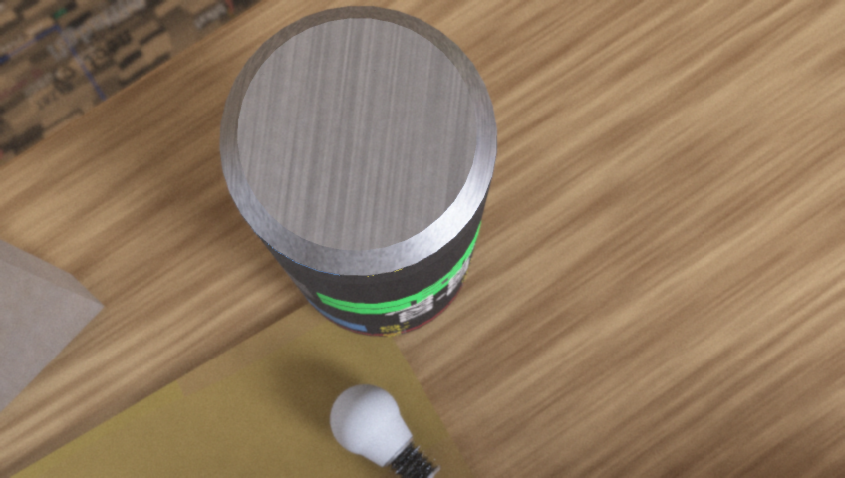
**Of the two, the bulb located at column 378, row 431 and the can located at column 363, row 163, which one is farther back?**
bulb

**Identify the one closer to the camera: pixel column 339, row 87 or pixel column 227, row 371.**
pixel column 339, row 87

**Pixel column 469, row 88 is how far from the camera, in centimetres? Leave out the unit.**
22.9

